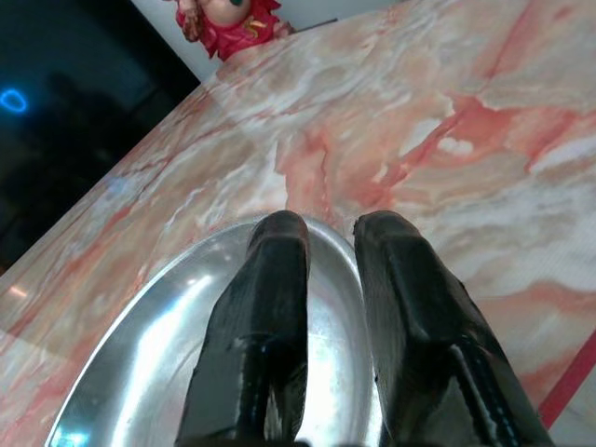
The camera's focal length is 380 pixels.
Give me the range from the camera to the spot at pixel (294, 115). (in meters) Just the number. 0.395
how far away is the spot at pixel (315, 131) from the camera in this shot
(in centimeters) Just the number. 34.0
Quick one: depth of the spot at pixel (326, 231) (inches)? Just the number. 6.7
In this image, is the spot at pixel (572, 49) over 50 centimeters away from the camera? no
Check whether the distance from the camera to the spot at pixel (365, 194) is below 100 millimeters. no
